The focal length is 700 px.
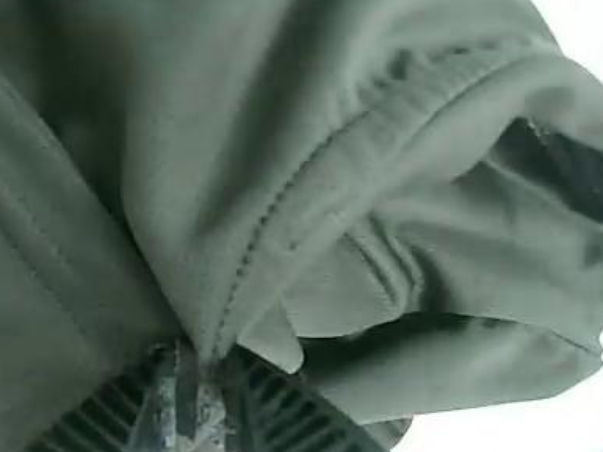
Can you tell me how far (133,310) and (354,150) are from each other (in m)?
0.053

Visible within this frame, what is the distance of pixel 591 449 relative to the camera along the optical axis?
0.200 m

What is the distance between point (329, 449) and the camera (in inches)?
3.98

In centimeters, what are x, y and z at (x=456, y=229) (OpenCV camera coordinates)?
(3.4, 0.1, 16.1)

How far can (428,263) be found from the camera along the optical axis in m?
0.162

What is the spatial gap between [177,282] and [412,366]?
6.2 centimetres

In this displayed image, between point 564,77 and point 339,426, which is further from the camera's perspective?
point 564,77

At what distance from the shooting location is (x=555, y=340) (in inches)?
6.60

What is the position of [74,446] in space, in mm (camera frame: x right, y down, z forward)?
(-32, 31, 97)

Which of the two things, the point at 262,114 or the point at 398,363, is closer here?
the point at 262,114

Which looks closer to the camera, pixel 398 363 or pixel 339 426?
pixel 339 426

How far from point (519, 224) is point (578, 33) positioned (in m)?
0.047

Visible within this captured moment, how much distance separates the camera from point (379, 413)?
165mm

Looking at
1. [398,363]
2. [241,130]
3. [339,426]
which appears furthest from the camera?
[398,363]

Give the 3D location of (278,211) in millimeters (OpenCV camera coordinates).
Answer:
(-4, -3, 131)

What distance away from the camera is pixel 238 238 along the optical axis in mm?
130

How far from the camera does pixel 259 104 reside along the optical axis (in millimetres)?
132

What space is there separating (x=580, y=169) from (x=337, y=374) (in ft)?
0.230

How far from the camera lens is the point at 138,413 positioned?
107 mm

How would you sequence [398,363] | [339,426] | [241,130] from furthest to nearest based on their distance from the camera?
[398,363] → [241,130] → [339,426]

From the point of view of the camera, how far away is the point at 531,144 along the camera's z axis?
0.524 feet

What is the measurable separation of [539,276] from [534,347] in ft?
0.055
